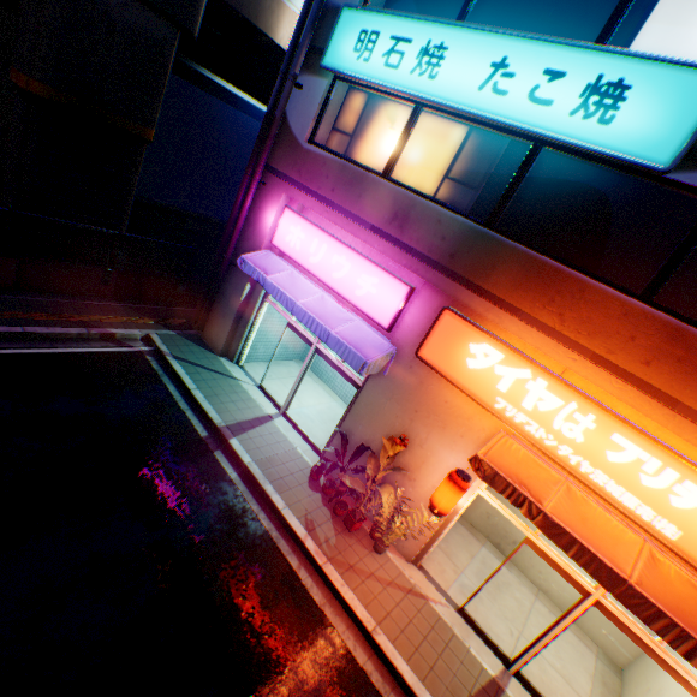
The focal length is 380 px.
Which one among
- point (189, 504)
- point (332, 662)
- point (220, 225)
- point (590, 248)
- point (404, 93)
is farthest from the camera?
point (220, 225)

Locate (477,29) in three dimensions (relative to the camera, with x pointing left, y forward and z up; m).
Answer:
(-2.34, 7.07, 5.82)

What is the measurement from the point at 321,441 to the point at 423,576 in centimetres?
413

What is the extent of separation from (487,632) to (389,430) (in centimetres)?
434

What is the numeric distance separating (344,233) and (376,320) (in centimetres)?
263

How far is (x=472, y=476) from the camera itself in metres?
7.67

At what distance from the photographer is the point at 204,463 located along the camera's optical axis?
8.51 metres

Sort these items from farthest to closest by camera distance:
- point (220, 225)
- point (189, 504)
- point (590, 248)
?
point (220, 225)
point (189, 504)
point (590, 248)

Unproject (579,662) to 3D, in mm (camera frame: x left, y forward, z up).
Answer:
(-4942, 8426, -6739)

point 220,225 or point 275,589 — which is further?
point 220,225

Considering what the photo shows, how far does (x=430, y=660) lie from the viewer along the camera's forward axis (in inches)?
270

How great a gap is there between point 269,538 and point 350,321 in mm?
4934

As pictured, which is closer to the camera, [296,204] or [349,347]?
[349,347]

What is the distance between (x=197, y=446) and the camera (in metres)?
8.83

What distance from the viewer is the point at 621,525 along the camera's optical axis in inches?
243

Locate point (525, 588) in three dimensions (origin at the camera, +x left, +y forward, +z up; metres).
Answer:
(-4.35, 9.64, -5.91)

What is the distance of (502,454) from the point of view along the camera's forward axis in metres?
6.95

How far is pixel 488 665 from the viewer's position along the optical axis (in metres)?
7.33

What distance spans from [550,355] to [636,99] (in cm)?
394

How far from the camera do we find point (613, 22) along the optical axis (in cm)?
607

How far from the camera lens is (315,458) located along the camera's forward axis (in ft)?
33.2

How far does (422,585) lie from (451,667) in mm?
1452

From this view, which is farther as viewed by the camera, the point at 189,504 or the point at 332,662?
the point at 189,504
